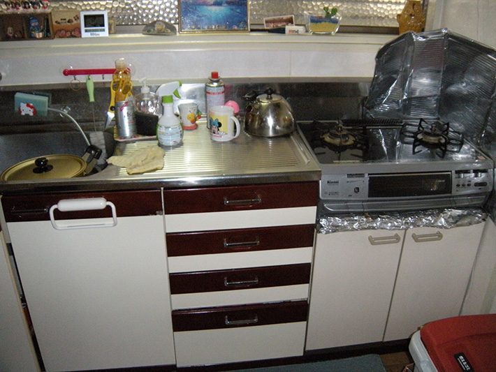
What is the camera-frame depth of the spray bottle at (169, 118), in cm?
165.9
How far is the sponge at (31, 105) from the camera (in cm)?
173.4
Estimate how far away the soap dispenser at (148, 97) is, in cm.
175.6
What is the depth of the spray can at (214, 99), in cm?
178.9
